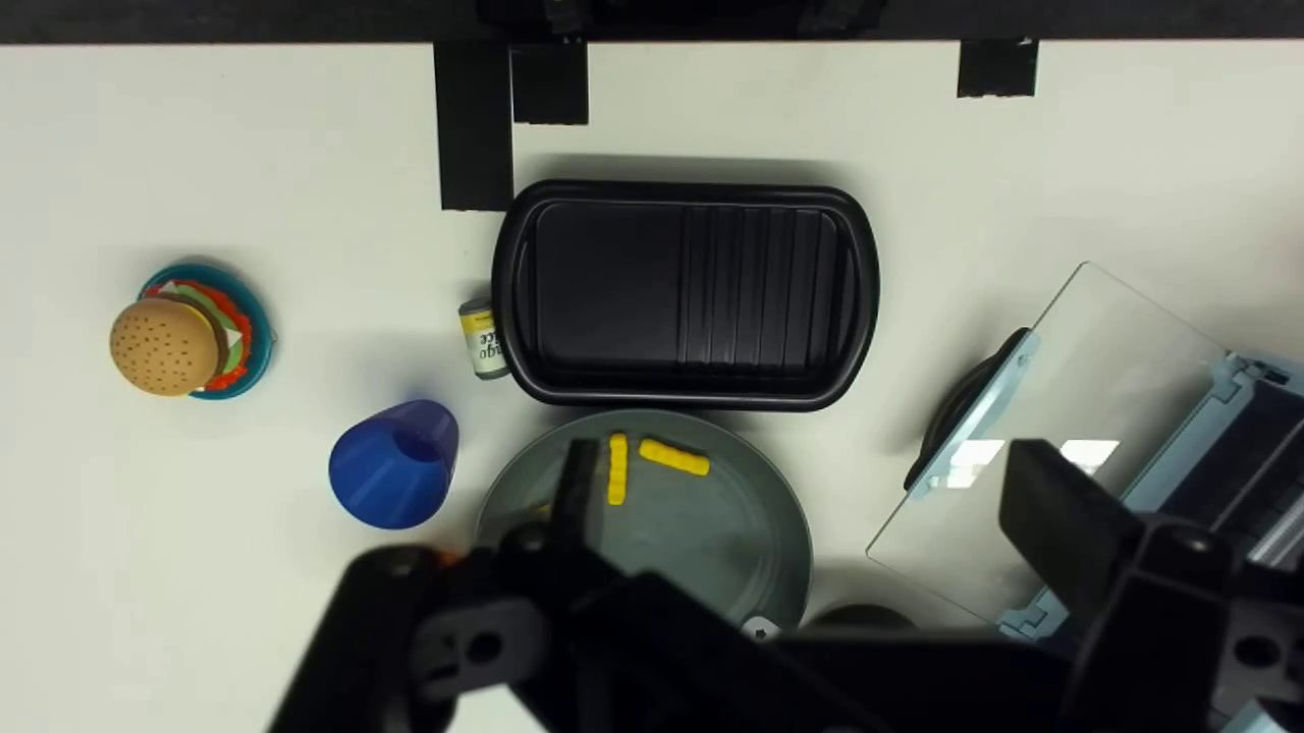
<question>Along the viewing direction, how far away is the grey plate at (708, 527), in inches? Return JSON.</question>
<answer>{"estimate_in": 22.9}</answer>
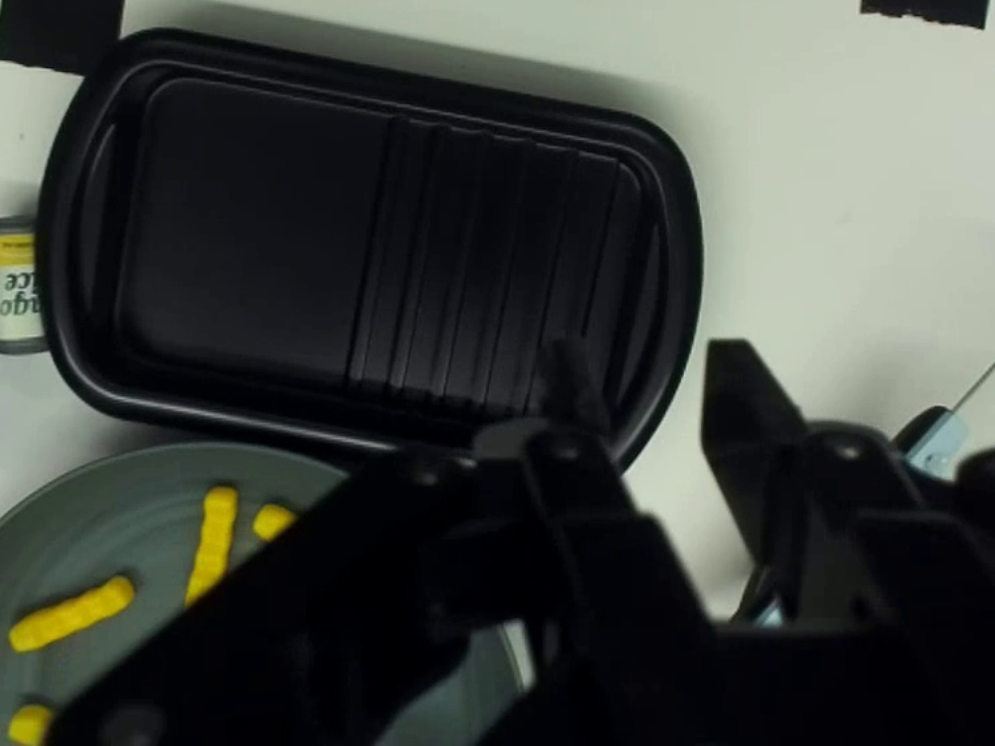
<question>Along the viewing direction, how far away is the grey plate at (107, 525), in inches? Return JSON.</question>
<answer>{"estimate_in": 16.5}</answer>
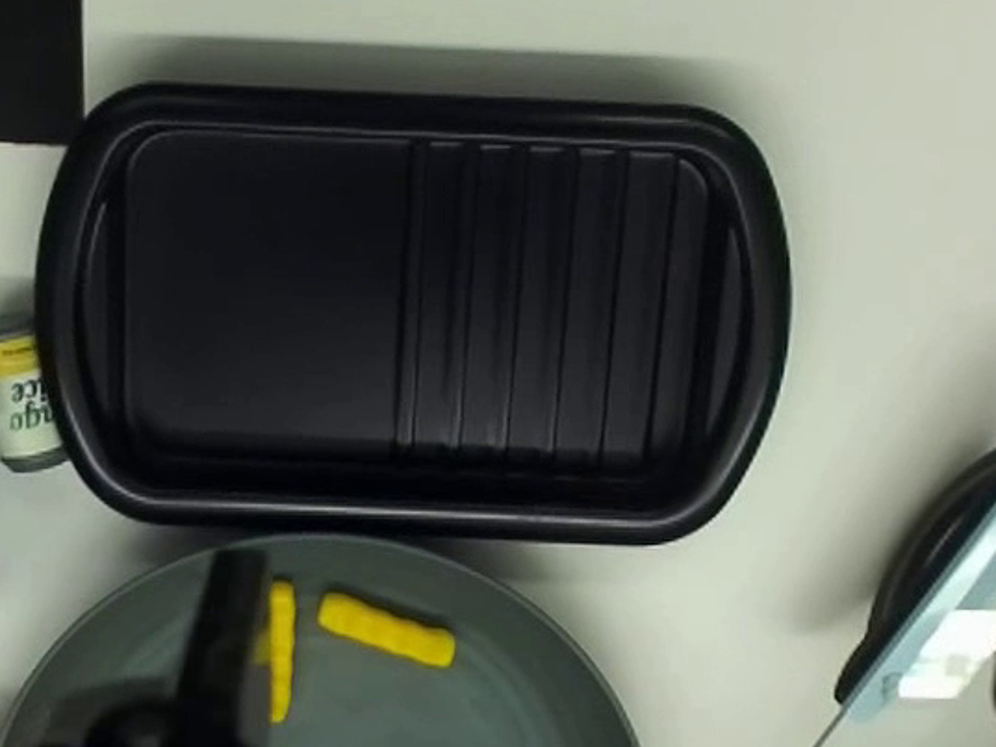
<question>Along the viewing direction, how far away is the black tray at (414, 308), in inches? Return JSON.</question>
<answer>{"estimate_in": 19.6}</answer>
